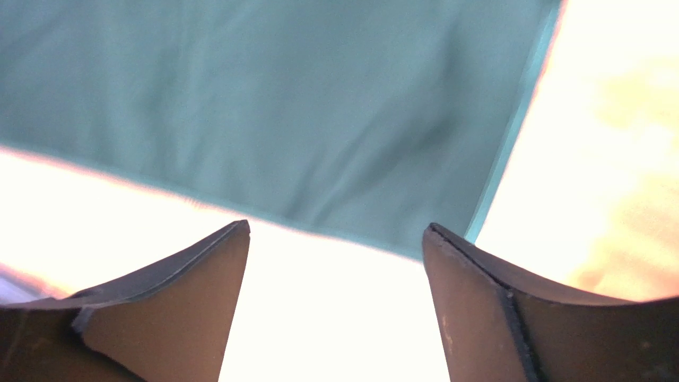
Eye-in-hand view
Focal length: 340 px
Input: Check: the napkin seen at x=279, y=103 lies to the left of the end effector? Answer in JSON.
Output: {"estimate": true}
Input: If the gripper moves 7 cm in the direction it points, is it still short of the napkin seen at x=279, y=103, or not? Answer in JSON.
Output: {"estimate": true}
